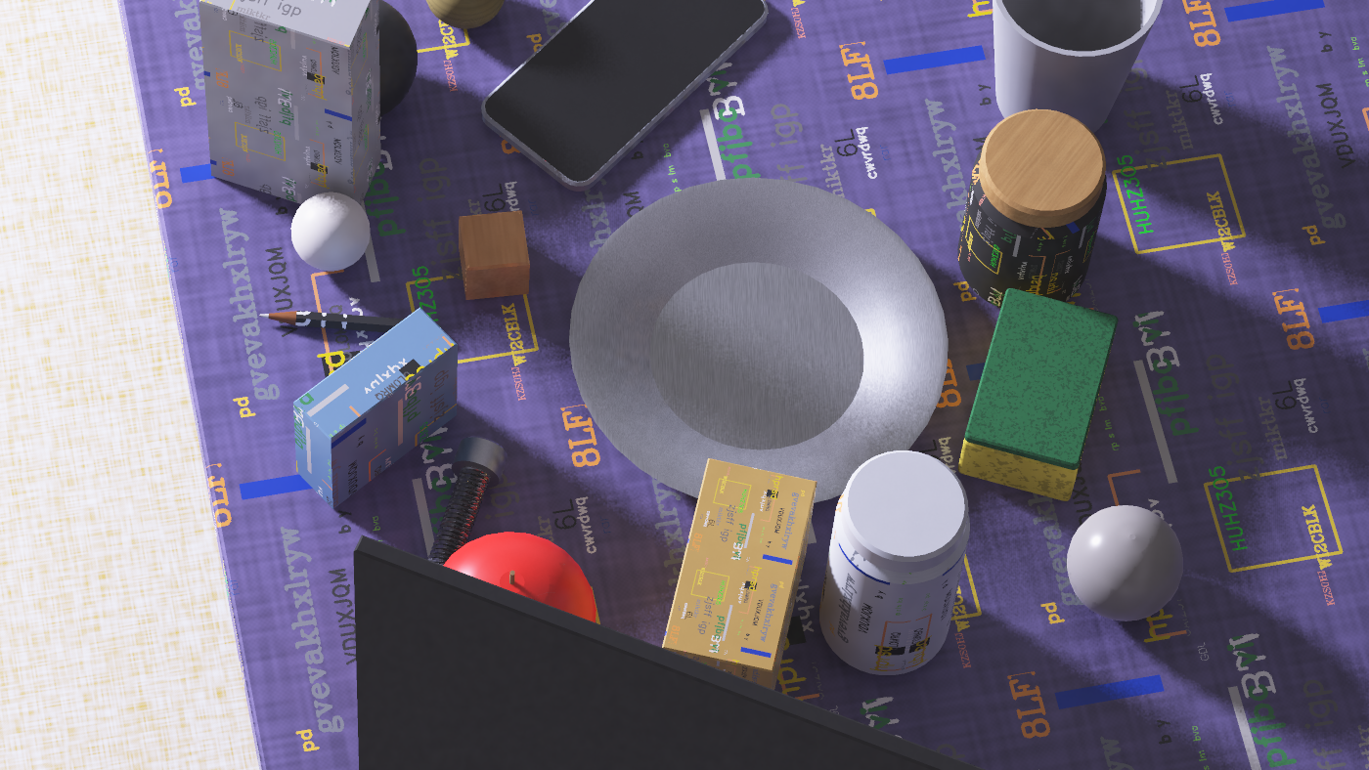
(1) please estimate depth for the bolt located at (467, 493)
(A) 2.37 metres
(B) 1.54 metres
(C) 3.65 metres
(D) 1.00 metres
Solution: A
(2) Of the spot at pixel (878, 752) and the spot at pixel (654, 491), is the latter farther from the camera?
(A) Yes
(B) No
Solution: A
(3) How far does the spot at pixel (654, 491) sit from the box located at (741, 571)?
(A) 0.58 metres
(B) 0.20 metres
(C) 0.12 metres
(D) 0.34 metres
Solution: C
